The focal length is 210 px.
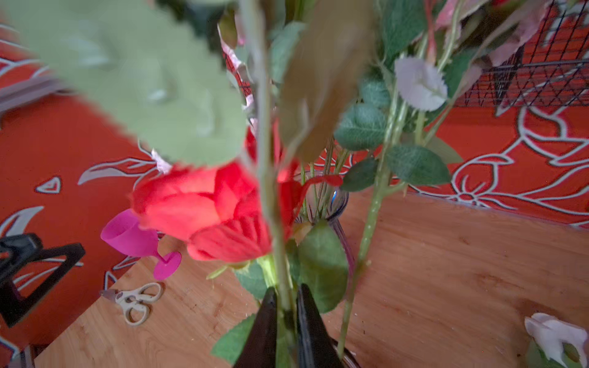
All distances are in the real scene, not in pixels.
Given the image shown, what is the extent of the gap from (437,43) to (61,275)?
1.241ft

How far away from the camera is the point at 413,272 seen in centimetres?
38.1

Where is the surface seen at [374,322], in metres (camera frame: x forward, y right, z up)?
(0.341, 0.145, -0.226)

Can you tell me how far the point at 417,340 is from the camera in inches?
12.28

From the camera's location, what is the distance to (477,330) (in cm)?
30.3

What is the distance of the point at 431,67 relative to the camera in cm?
9.2

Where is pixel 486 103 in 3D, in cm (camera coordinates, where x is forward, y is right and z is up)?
(35.5, 34.5, 12.0)

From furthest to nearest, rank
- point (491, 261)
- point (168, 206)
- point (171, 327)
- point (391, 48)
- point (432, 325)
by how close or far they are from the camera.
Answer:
point (171, 327) → point (491, 261) → point (432, 325) → point (391, 48) → point (168, 206)

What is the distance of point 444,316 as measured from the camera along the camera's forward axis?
0.324 meters

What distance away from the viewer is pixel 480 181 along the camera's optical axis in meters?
0.431

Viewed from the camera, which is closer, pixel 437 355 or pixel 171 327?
pixel 437 355

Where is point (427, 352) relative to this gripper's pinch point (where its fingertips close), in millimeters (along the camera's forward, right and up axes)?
(205, 205, -189)

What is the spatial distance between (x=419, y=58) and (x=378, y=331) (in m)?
0.380

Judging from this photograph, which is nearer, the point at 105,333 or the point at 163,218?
the point at 163,218

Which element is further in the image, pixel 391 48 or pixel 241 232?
pixel 391 48

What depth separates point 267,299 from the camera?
0.268ft

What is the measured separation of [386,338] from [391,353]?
0.71 inches

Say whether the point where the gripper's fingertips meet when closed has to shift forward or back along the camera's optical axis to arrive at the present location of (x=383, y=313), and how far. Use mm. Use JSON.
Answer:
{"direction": "forward", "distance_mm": 253}

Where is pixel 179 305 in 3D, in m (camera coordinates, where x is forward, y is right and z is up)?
(0.455, -0.239, -0.265)

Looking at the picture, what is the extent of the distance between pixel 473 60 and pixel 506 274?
42.7cm

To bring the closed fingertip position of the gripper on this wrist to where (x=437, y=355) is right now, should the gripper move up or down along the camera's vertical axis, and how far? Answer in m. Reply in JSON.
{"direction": "down", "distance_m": 0.189}

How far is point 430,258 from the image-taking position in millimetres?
390

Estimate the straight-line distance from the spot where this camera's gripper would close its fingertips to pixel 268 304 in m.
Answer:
0.018

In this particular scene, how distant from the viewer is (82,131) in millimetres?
491

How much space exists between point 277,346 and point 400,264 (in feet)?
1.292

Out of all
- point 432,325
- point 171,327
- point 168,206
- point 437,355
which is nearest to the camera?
point 168,206

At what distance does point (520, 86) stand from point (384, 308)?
0.396m
